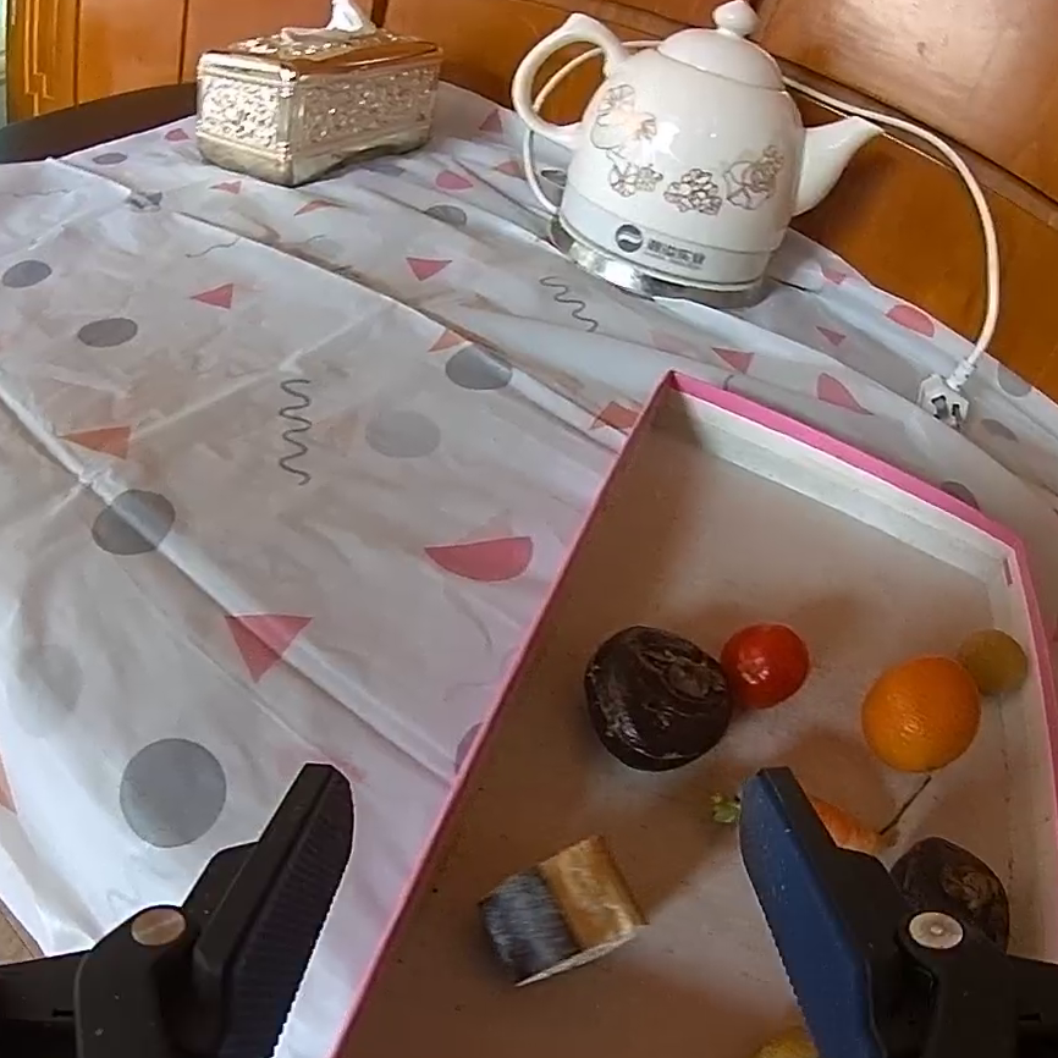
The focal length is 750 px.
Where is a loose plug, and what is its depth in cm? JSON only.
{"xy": [948, 396], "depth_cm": 40.8}
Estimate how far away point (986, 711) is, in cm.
25.8
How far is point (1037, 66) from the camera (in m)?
0.341
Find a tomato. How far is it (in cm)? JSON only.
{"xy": [765, 663], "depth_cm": 21.7}
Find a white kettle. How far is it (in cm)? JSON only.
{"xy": [678, 178], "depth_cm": 38.7}
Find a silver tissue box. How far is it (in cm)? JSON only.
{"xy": [319, 94], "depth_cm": 43.0}
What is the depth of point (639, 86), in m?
0.377
